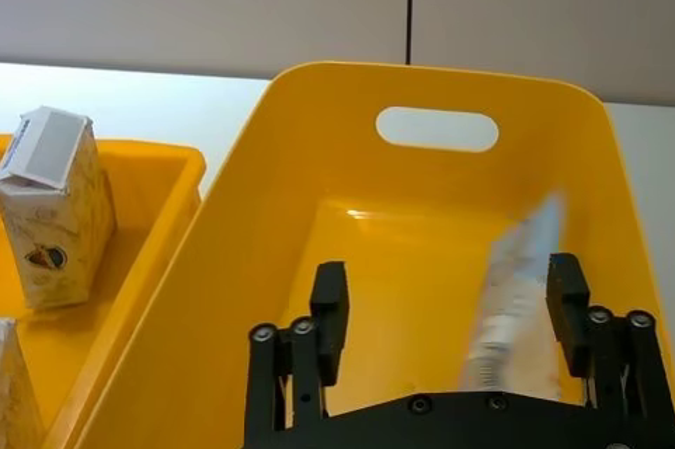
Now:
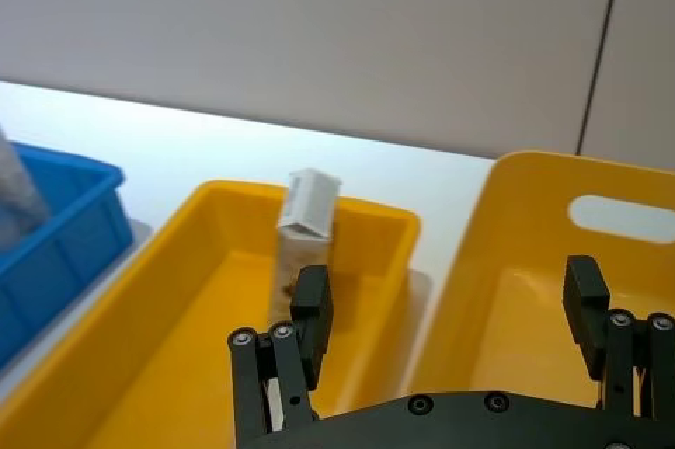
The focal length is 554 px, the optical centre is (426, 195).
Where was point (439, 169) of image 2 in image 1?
[254, 98]
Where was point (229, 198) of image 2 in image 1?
out of view
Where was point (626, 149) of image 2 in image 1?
[454, 57]
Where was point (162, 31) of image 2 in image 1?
out of view
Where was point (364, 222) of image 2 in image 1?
[137, 166]
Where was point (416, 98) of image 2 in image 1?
[216, 19]
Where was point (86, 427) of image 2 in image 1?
out of view
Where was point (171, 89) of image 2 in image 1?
out of view
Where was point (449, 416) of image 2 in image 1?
on the gripper
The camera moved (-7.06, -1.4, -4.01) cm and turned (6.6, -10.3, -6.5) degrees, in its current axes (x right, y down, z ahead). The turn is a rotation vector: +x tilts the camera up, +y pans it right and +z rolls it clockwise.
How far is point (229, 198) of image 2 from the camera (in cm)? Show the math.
Same point in image 1: out of view, so can't triangulate
Depth ≈ 43.0 cm
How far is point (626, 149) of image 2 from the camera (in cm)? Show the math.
Same point in image 1: (454, 57)
Lens distortion: small
Without the rotation = (454, 57) rotated by (-6.6, 10.3, 6.5) degrees = (566, 130)
Shift in x = 566 - 626 = -60 px
Pixels from centre = 566 - 426 = 140 px
Depth = (focal length * move right - pixels from centre * move ahead) / shift = (554 * (-7.06) - 140 * (-4.01)) / (-60) = (-3911.24 - (-561.4)) / (-60) = -3349.84 / (-60) = 55.8 cm
